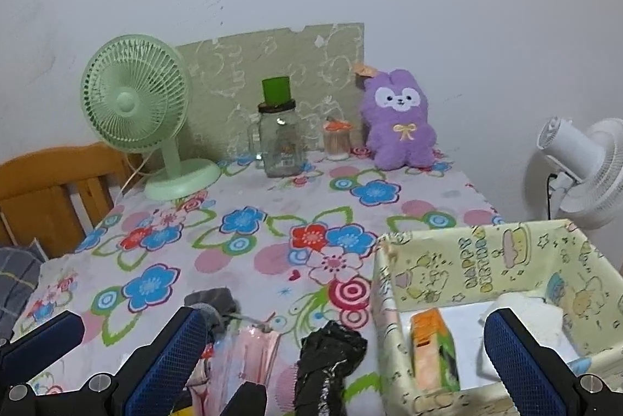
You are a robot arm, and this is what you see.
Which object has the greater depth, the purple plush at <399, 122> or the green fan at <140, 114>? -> the purple plush
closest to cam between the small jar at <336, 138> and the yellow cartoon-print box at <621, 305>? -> the yellow cartoon-print box
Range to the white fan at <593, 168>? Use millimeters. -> 620mm
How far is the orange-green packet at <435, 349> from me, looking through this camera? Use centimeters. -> 21.4cm
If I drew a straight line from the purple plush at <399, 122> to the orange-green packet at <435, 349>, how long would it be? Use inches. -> 19.5in
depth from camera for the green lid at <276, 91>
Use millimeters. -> 577mm
